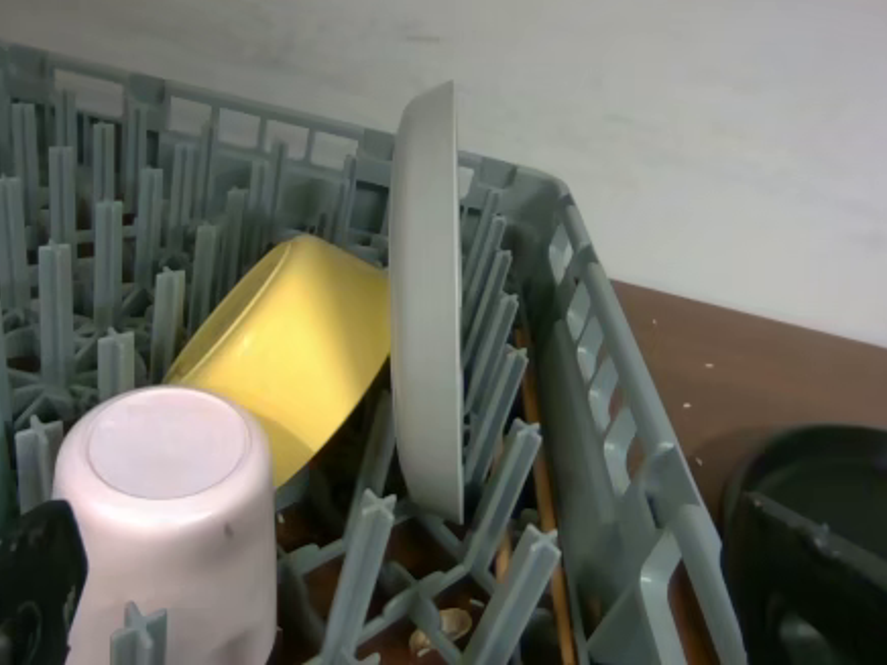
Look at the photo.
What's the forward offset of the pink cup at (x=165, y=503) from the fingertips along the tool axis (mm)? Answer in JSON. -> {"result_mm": 59}
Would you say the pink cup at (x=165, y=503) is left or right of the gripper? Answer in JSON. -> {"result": "left"}
